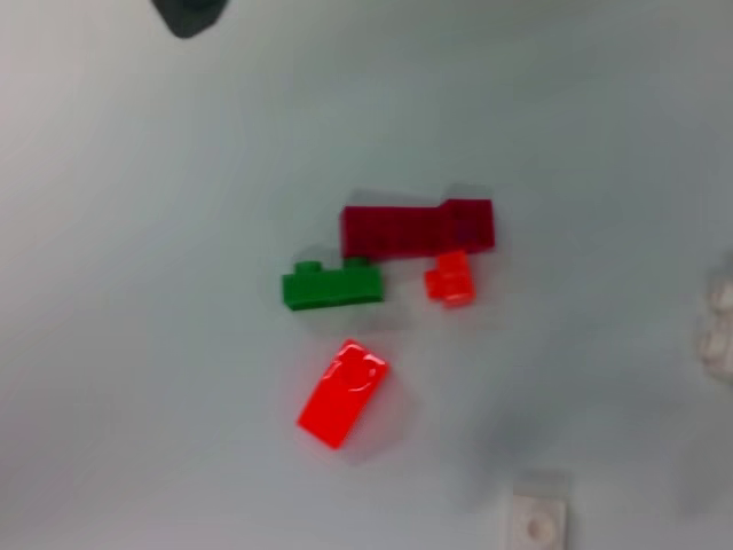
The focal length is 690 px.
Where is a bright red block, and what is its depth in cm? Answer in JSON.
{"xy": [355, 372], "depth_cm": 21.5}
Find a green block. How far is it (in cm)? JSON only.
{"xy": [312, 287], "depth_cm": 21.5}
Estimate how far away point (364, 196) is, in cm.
23.3
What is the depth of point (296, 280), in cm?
21.6
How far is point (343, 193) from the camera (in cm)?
23.4
